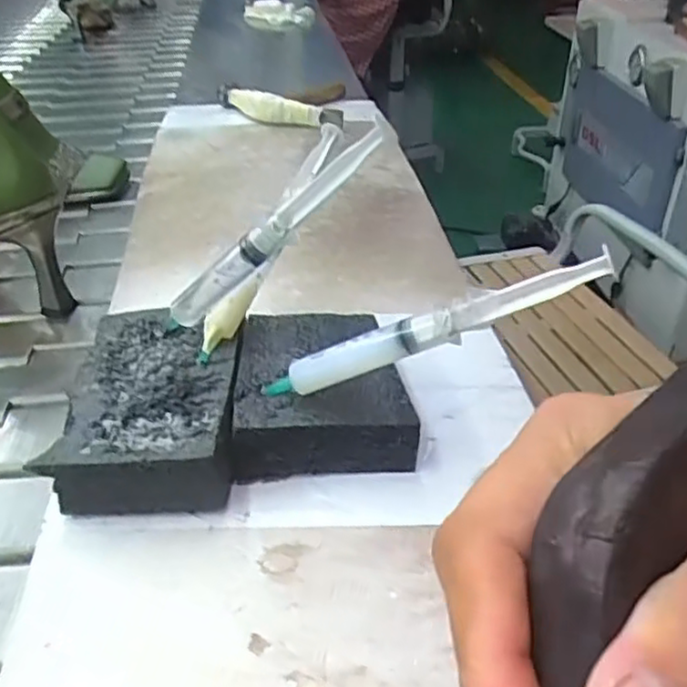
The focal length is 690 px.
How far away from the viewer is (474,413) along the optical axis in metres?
0.378

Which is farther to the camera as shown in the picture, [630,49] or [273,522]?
[630,49]

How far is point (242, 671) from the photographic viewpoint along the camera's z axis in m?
0.260

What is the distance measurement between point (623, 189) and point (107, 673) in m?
1.570

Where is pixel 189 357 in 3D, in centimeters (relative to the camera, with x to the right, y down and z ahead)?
(-8.2, 0.7, 36.8)

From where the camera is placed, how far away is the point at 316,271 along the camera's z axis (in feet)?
1.619

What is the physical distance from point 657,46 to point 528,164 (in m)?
1.020

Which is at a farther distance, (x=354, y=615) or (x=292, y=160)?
(x=292, y=160)

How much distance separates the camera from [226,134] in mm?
754

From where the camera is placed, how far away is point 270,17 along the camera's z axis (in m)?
1.335

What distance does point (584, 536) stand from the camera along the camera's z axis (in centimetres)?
13.4

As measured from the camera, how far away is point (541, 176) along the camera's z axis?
238.3 cm

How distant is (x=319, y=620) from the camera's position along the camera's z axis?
0.276 m

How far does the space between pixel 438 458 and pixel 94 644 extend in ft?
0.575

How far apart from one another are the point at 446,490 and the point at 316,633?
0.299 feet

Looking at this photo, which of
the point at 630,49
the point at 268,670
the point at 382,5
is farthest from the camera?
the point at 382,5

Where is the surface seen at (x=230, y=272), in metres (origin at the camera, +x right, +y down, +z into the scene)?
(-0.057, -0.036, 0.352)

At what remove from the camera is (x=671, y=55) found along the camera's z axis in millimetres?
1396

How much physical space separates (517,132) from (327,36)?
161.9 centimetres

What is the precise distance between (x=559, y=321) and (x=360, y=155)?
0.654m

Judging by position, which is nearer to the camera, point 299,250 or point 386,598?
point 386,598

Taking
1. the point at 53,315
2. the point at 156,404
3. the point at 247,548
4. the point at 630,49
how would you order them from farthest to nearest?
the point at 630,49 > the point at 53,315 > the point at 156,404 > the point at 247,548

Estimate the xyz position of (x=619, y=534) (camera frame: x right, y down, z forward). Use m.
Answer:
(0.051, 0.036, 0.130)
